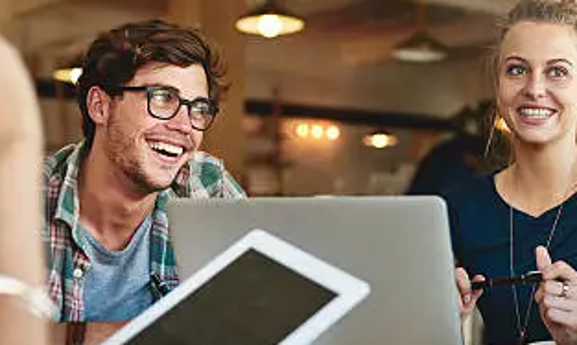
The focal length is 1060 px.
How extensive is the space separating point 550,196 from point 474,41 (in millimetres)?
9964

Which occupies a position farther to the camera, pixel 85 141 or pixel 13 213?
pixel 85 141

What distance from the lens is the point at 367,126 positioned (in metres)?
13.9

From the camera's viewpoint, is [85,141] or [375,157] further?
[375,157]

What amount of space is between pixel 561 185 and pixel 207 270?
4.41ft

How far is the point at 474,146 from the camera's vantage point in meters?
6.41

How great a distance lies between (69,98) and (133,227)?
9626mm

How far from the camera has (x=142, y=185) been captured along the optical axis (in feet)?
7.55

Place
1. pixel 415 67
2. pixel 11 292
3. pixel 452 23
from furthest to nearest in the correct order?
pixel 415 67 → pixel 452 23 → pixel 11 292

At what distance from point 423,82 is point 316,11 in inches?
130

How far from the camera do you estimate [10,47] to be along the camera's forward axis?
112 centimetres

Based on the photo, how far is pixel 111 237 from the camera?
7.60 feet

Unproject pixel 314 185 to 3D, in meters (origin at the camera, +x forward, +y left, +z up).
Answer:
(13.64, -0.33, -0.17)

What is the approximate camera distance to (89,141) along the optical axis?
248cm

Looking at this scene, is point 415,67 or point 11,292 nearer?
point 11,292

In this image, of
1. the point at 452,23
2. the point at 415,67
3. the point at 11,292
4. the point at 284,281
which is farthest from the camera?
the point at 415,67

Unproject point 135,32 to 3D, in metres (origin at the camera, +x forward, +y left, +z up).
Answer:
(2.43, 0.34, 0.31)

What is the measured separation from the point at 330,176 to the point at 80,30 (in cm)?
383

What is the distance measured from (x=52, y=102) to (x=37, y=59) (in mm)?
496

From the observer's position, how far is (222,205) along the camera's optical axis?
5.30 ft

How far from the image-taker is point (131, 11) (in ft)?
37.9

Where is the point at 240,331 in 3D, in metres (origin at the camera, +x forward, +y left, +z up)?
(1.26, 0.06, -0.19)

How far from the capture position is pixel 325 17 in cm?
1183
